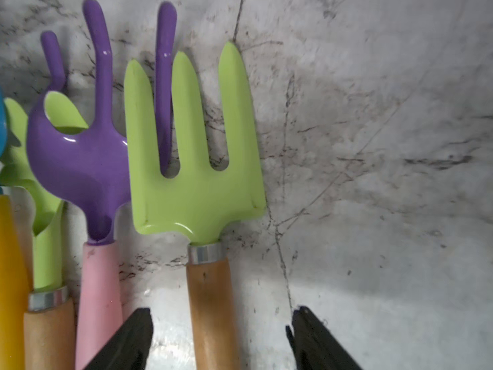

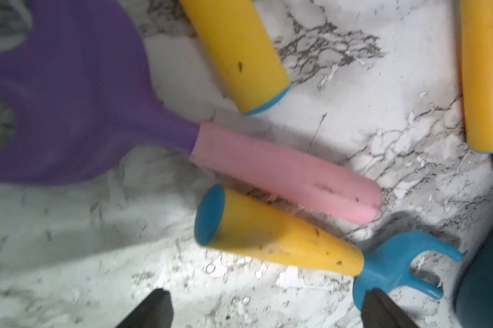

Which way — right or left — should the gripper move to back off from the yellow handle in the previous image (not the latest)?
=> Right.
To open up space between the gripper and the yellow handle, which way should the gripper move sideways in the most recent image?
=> Left.
